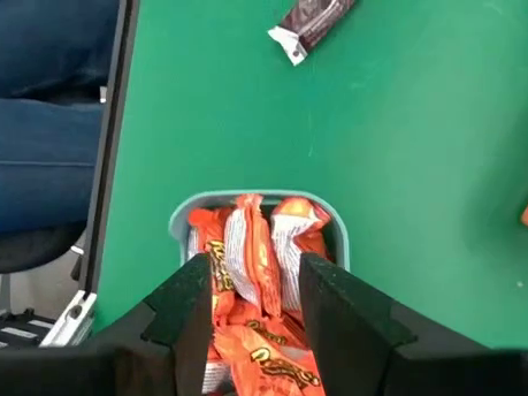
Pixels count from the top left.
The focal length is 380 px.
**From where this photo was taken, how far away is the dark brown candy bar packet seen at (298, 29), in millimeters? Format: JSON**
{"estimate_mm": 263}

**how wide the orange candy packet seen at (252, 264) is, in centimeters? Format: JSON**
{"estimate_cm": 2.7}

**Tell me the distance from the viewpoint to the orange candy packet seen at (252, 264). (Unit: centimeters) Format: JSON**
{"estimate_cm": 20.1}

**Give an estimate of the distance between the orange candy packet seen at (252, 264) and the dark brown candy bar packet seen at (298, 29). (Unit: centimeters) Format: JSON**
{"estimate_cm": 17.2}

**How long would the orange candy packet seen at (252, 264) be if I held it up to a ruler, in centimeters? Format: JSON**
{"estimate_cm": 6.2}

